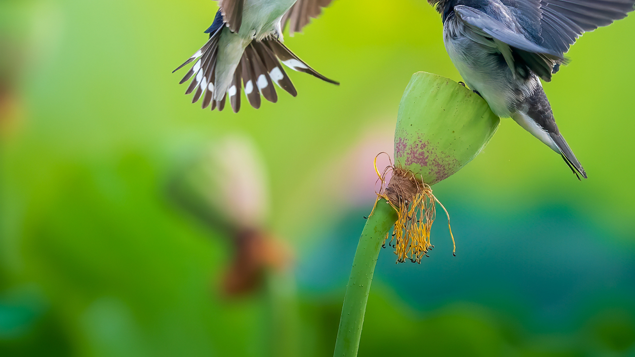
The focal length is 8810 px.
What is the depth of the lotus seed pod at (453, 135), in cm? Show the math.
Edges: (465, 86), (413, 172)
Actual span ≈ 6.6 cm
Span in pixels = √((465 − 413)² + (172 − 86)²) = 100 px
Depth = focal length × actual span ÷ span in pixels = 8810 × 6.6 ÷ 100 = 581.5 cm
